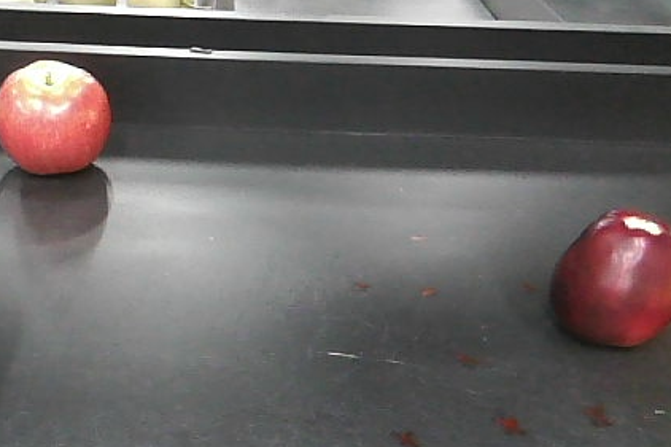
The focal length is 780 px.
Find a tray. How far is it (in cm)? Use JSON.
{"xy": [296, 244], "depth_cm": 62.7}
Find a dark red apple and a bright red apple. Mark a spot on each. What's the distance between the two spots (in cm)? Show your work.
Dark red apple: pixel (617, 287), depth ≈ 48.9 cm
Bright red apple: pixel (53, 108), depth ≈ 65.3 cm
Difference across the image ≈ 41.6 cm
Depth difference = 65.3 - 48.9 = 16.4 cm
Distance = √(difference across the image² + depth difference²) = √(41.6² + 16.4²) = 44.7 cm
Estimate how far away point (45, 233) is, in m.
0.626
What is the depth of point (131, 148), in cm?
75.8
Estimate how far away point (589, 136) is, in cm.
80.3
